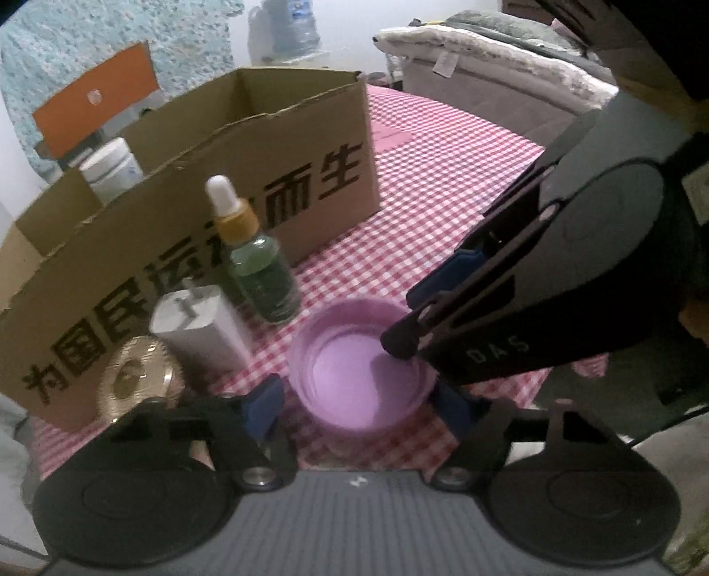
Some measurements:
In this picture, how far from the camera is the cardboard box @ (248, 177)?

About 16.7 cm from the camera.

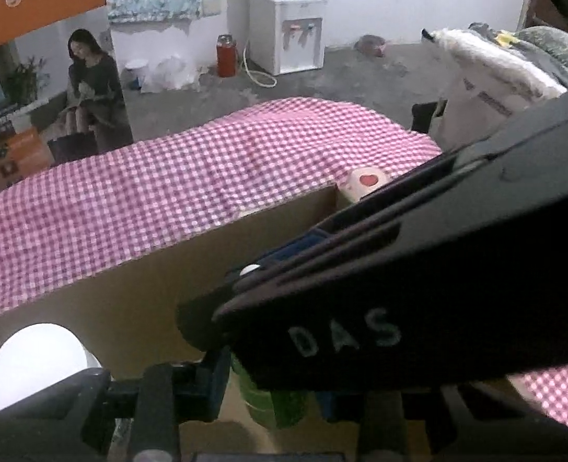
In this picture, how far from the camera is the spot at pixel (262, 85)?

About 159.2 cm from the camera.

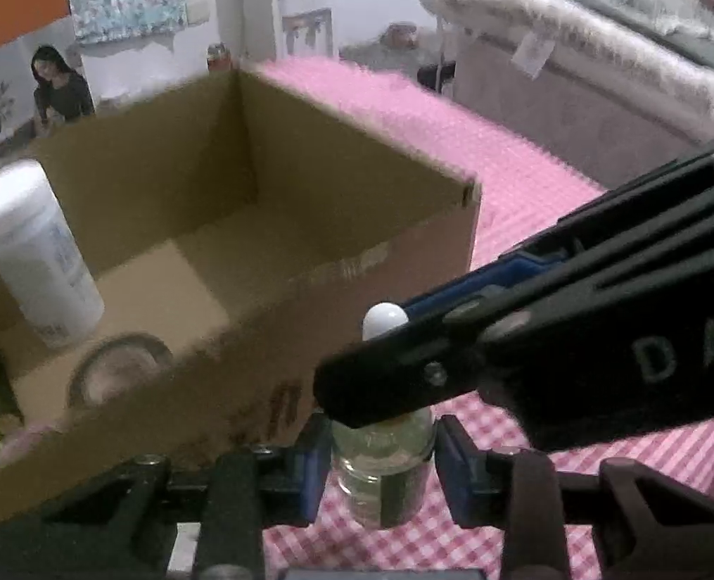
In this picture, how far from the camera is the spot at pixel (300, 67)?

About 59.6 cm from the camera.

